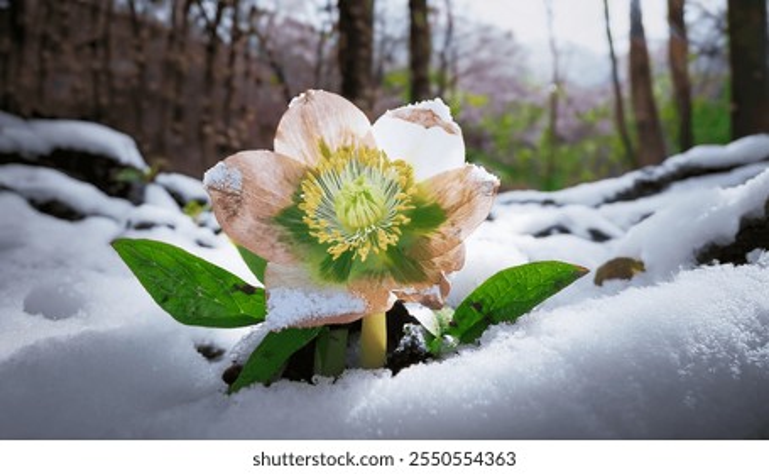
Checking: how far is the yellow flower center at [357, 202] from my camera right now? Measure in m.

About 0.225 m.

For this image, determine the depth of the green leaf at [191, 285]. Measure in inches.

About 9.3 in.

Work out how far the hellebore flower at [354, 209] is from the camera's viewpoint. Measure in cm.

About 22.5 cm.

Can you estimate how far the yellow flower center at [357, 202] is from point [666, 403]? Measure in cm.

About 8.4 cm.

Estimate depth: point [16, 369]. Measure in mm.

About 242 mm.

